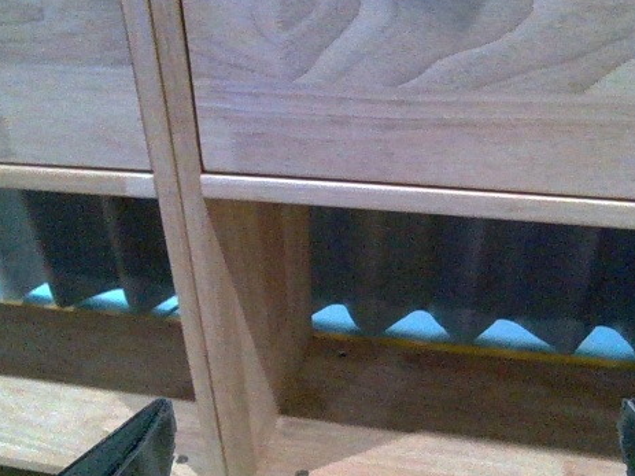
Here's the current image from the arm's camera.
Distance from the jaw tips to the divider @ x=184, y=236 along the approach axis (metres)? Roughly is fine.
0.31 m
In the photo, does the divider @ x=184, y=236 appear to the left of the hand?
yes
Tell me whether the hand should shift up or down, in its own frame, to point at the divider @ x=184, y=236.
down
